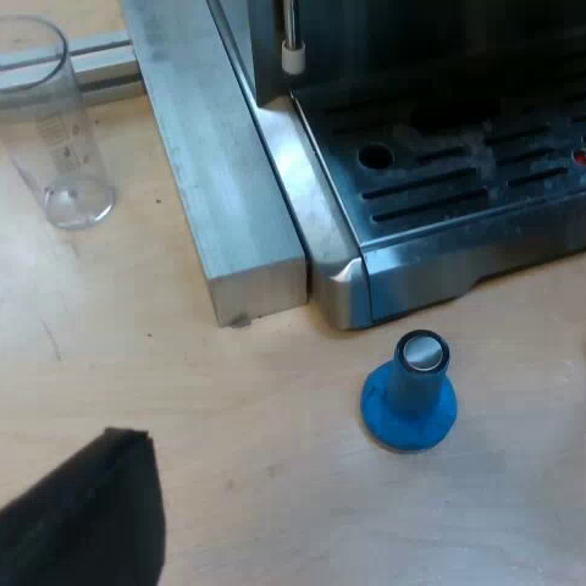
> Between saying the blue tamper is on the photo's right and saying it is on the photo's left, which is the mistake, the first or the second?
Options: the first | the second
the second
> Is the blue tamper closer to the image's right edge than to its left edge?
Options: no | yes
yes
